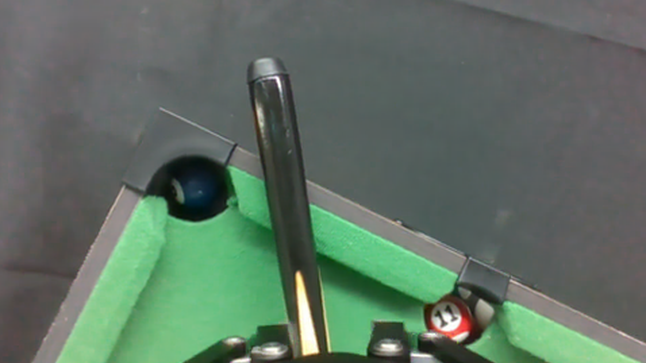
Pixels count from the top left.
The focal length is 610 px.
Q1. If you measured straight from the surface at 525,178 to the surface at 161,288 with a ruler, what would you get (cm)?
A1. 21.6

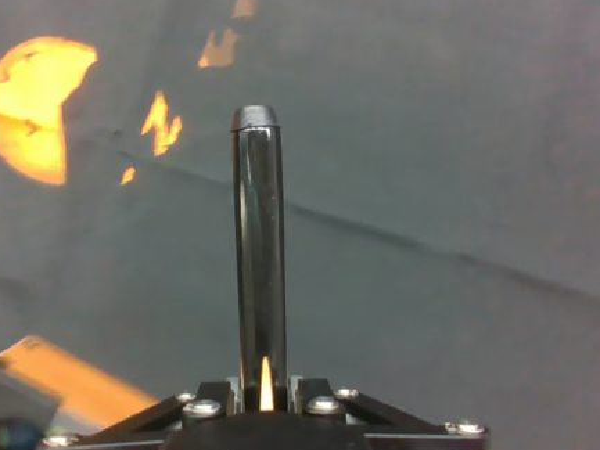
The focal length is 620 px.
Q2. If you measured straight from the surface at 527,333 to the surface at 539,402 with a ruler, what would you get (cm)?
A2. 4.1

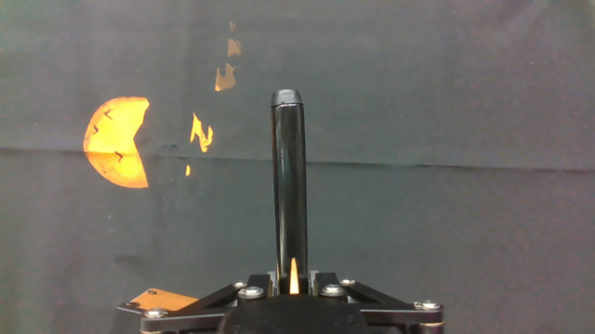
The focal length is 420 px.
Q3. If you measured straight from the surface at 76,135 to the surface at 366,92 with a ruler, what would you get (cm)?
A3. 24.8

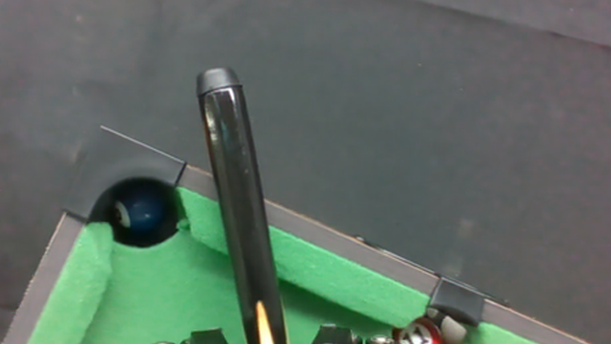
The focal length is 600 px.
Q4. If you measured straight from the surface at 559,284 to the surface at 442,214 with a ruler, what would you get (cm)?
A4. 8.1

